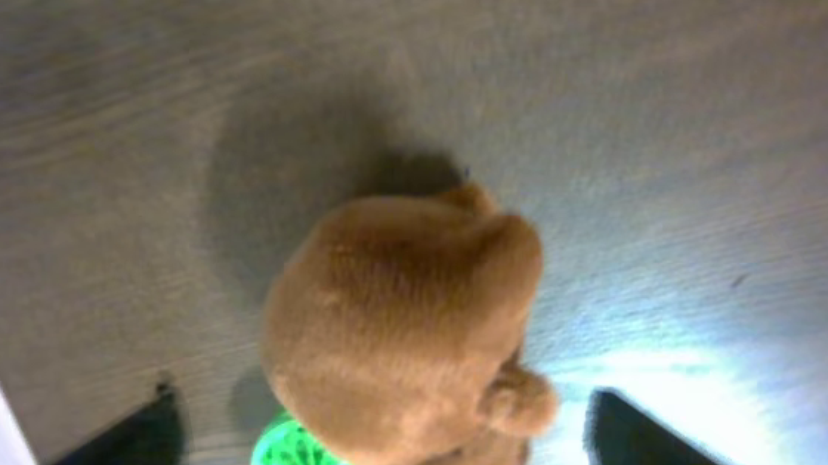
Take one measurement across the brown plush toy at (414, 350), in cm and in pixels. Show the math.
Real span ~ 7.7 cm
Edge pixels: (265, 366), (522, 339)
Span in the image = sqrt((522 - 265)**2 + (366 - 339)**2) = 258 px
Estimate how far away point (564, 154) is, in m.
0.193
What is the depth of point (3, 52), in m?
0.191
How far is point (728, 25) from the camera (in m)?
0.182
